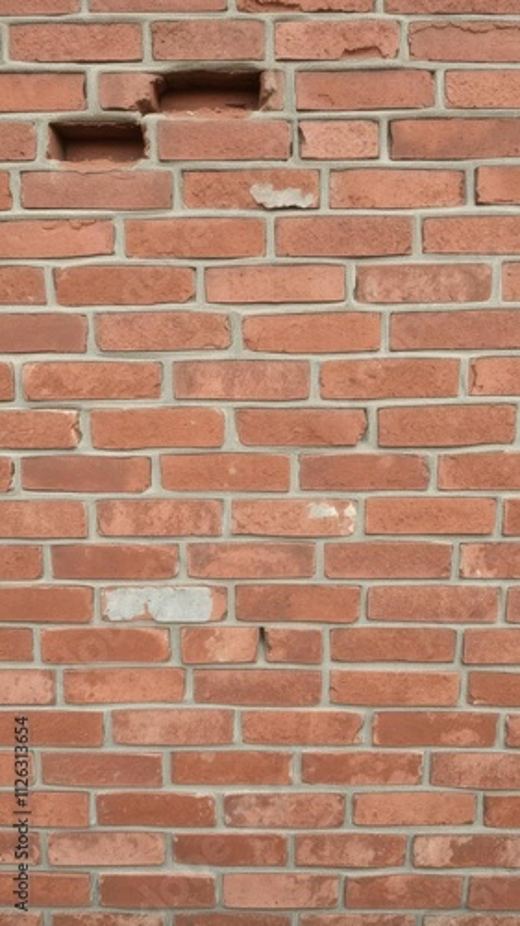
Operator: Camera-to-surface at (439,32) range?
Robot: From where the picture was taken, the surface at (439,32) is about 1.4 m away.
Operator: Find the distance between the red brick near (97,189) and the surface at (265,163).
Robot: The distance of the red brick near (97,189) from the surface at (265,163) is about 0.2 m.
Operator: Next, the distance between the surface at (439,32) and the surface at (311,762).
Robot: The direct distance between the surface at (439,32) and the surface at (311,762) works out to 1.0 m.
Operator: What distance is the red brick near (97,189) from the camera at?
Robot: Looking through the camera, the red brick near (97,189) is about 1.4 m away.
